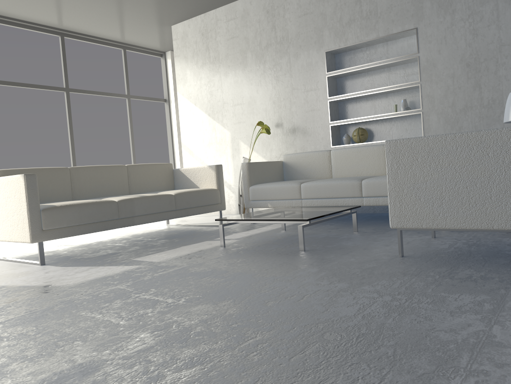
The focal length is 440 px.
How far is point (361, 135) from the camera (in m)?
4.447
